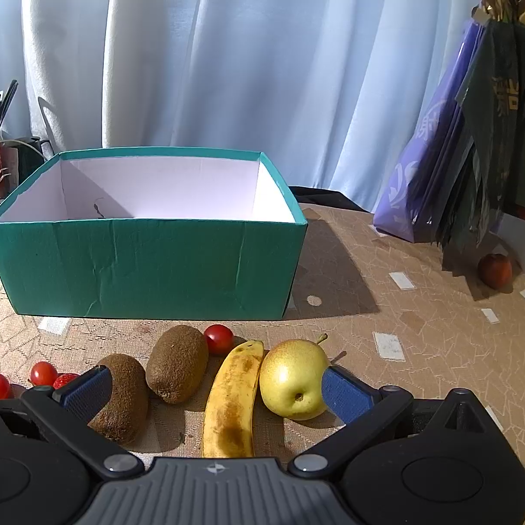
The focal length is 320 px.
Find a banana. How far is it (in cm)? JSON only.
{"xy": [227, 430], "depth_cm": 19.9}
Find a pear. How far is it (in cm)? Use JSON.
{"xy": [292, 369], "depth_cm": 21.4}
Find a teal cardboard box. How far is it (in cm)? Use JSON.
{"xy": [104, 233], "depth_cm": 24.9}
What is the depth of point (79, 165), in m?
0.404
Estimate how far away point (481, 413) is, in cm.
6.2
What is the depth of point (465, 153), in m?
0.290
